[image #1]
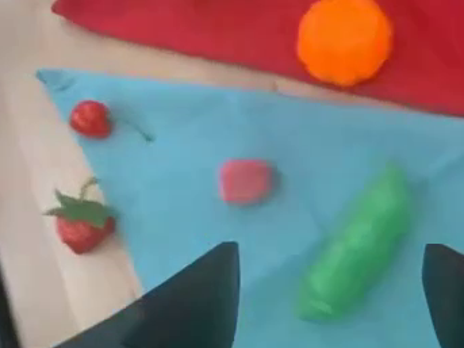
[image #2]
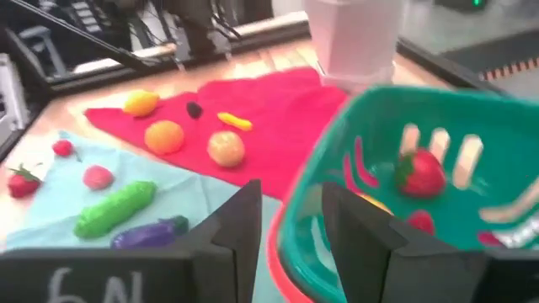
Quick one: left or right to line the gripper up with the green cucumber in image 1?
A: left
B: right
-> B: right
